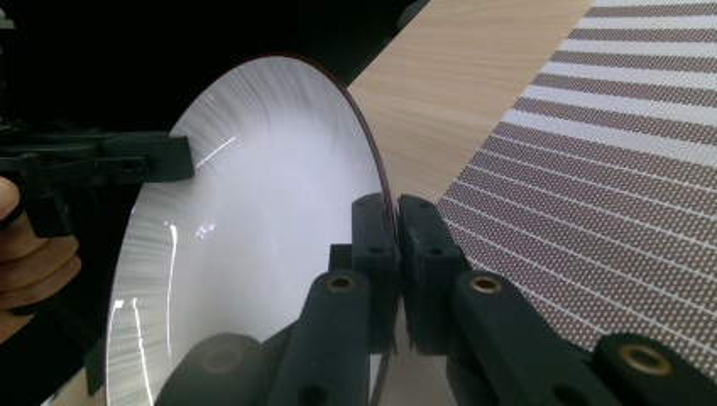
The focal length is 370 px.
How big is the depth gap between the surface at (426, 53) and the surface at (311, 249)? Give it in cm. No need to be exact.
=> 15 cm.
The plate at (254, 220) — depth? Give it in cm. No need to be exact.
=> 19 cm.
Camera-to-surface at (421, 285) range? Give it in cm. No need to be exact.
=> 8 cm.
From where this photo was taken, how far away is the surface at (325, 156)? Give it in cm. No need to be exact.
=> 16 cm.
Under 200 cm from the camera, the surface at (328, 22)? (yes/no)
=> Yes.
